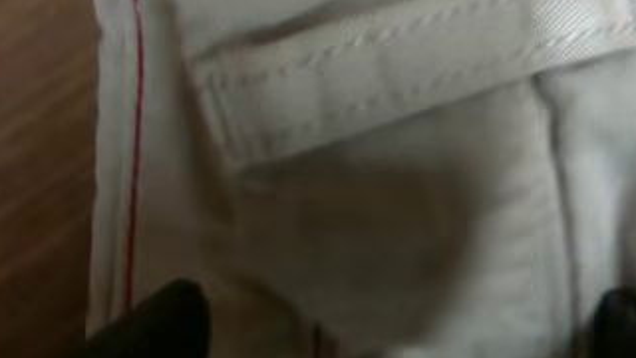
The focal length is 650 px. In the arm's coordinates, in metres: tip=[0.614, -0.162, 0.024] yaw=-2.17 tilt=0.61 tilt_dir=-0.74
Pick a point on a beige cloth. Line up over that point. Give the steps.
Beige cloth: pixel (569, 18)
Spot straight below the gripper: (399, 316)
Error right in the image ≈ 0.021 m
Error up in the image ≈ 0.041 m
Image right, in the arm's axes = (cos(yaw), sin(yaw)) = (cos(-2.17), sin(-2.17)) = (-0.564, -0.826)
Image up, in the arm's axes = (-sin(yaw), cos(yaw)) = (0.826, -0.564)
Move = error right × image right + error up × image up = 0.021 × (-0.564, -0.826) + 0.041 × (0.826, -0.564) = (0.022, -0.040) m
New position = tip + move = (0.614, -0.162) + (0.022, -0.040) = (0.636, -0.202) m
Distance to move = √(0.022² + (-0.040)²) = 0.046 m
Lined up already (within 0.02 m)? 0.046 ≥ 0.02, so no
